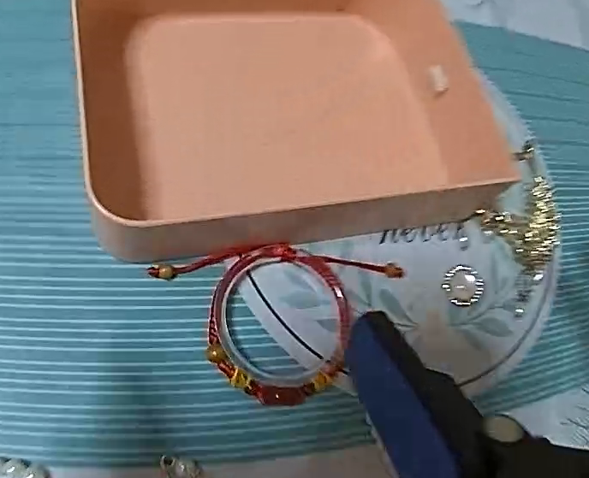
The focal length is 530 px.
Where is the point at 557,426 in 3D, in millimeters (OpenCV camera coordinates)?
(149, 102, 248)

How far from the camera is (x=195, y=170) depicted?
0.733 feet

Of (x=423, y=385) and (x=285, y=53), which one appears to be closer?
(x=423, y=385)

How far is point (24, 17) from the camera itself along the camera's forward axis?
0.224m

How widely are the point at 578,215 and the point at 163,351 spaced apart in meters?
0.257

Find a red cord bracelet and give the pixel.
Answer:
(277,333)

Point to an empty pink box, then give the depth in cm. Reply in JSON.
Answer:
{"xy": [282, 102], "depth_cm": 25.0}

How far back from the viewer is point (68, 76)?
22.2 centimetres

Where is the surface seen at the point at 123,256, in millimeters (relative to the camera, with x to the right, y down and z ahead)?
(-65, 7, 195)

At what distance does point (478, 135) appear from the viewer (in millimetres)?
233

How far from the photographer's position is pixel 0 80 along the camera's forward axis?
0.688 ft

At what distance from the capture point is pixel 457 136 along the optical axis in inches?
9.72

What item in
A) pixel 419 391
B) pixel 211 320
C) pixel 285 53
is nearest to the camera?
pixel 419 391

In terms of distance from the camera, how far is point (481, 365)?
24.3cm

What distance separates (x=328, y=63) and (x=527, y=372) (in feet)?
0.632

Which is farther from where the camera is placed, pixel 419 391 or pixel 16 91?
pixel 16 91

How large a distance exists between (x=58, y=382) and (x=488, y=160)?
0.205 m

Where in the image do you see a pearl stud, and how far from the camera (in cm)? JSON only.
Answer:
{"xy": [463, 283], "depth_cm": 25.1}

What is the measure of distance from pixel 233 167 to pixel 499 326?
15.6 cm

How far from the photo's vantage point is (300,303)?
0.223m
